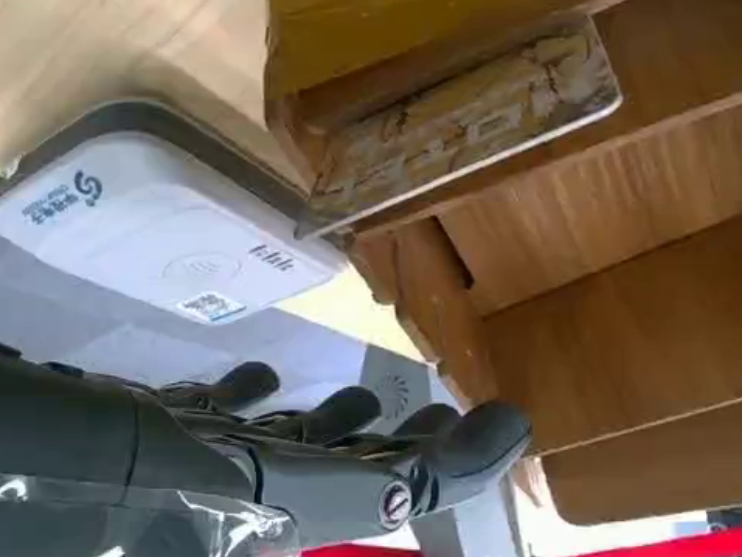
- estimated depth of the tray (cm): 19.4
- the sensor breadth (cm): 12.3
- camera depth of the sensor (cm): 24.4
